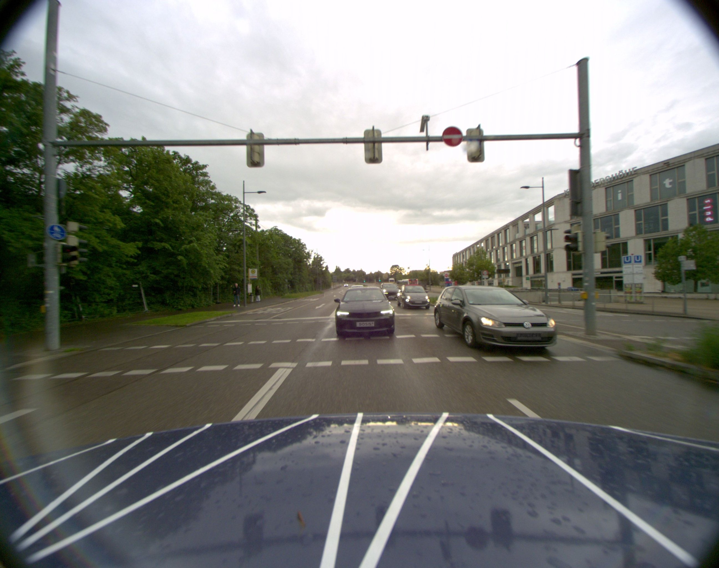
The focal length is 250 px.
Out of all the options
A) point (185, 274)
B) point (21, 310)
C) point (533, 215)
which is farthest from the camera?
point (533, 215)

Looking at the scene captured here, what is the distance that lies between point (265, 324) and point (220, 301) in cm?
1500

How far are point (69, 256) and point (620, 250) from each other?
169 feet

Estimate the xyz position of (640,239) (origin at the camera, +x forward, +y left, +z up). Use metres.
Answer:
(32.23, -35.65, 6.02)

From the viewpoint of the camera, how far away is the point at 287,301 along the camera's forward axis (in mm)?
26863

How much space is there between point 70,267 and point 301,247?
48.4 metres

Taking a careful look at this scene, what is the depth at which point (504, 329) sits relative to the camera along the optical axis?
5.47 metres

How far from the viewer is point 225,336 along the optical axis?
366 inches

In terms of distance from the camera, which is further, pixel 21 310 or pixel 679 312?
pixel 679 312

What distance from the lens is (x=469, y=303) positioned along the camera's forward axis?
345 inches

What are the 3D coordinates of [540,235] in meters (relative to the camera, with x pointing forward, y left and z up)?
(45.52, -32.34, 9.18)

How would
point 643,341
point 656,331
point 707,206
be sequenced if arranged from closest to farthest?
point 643,341, point 656,331, point 707,206

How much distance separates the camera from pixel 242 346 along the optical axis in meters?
7.42

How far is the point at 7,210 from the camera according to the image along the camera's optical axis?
10.4 m

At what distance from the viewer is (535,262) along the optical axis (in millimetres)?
48037

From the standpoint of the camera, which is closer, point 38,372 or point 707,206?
point 38,372

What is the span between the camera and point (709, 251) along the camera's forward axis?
824 inches

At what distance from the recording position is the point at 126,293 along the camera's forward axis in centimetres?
1469

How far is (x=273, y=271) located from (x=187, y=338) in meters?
35.4

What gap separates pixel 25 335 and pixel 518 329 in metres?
16.5

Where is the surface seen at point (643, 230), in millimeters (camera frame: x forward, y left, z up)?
(32125, -35963, 7230)

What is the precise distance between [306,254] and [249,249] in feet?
98.8

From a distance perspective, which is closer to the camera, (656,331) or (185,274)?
(656,331)
